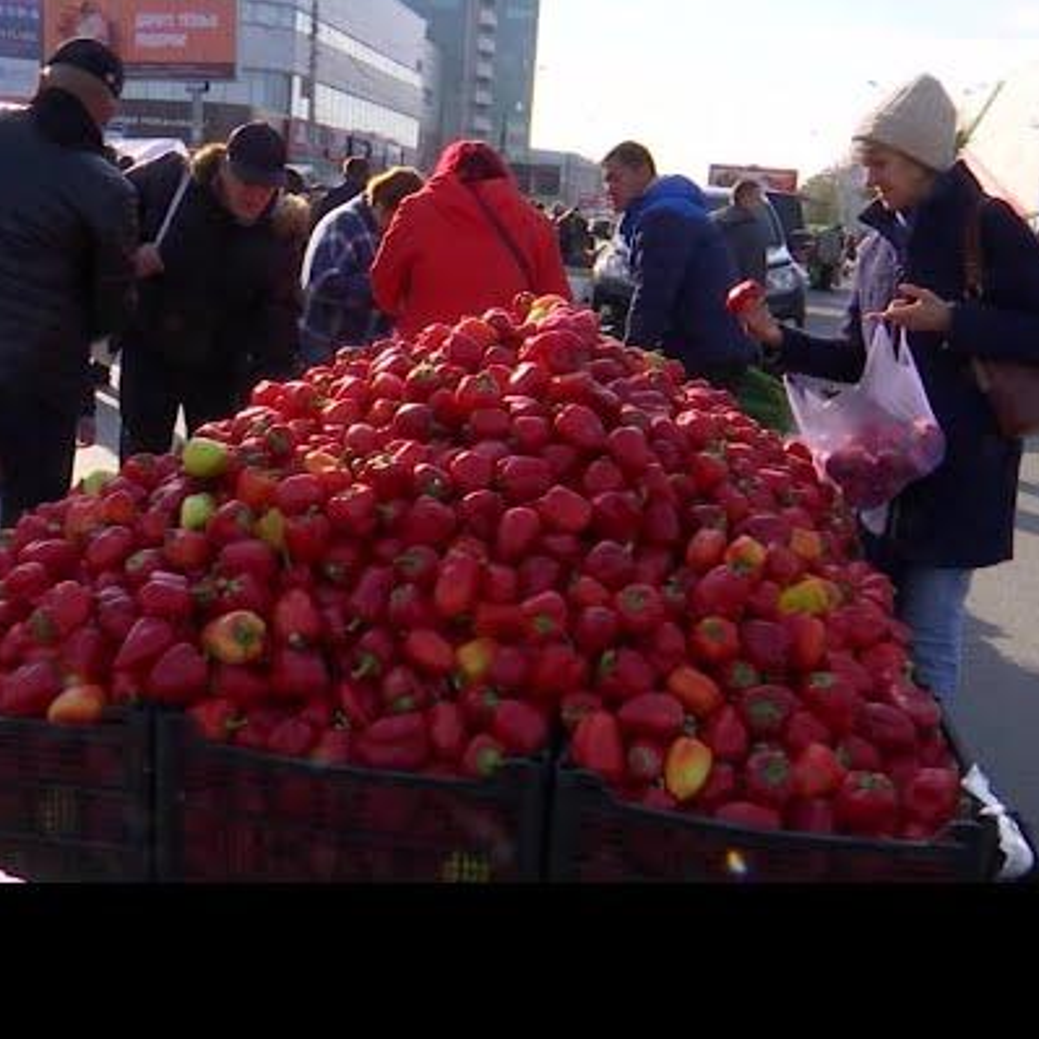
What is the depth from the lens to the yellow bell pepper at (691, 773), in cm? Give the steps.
Edge pixels: (688, 735), (688, 802)
Actual size across the line of sight ≈ 10.7 cm
Size in the image = 802 - 735 = 67 px
Focal length ≈ 1380 px
Depth = focal length * actual size / size in the image = 1380 * 10.7 / 67 = 220.4 cm
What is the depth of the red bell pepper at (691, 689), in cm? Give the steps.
Edge pixels: (674, 669), (716, 712)
Actual size across the line of sight ≈ 10.5 cm
Size in the image = sqrt((716 - 674)^2 + (712 - 669)^2) = 60 px
Depth = focal length * actual size / size in the image = 1380 * 10.5 / 60 = 241.5 cm
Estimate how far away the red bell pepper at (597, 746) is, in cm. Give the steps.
Edge pixels: (603, 709), (603, 780)
Actual size across the line of sight ≈ 11.5 cm
Size in the image = 780 - 709 = 71 px
Depth = focal length * actual size / size in the image = 1380 * 11.5 / 71 = 223.5 cm
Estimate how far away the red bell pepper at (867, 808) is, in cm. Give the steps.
Edge pixels: (867, 771), (868, 836)
Actual size across the line of sight ≈ 10.4 cm
Size in the image = sqrt((868 - 867)^2 + (836 - 771)^2) = 65 px
Depth = focal length * actual size / size in the image = 1380 * 10.4 / 65 = 220.8 cm
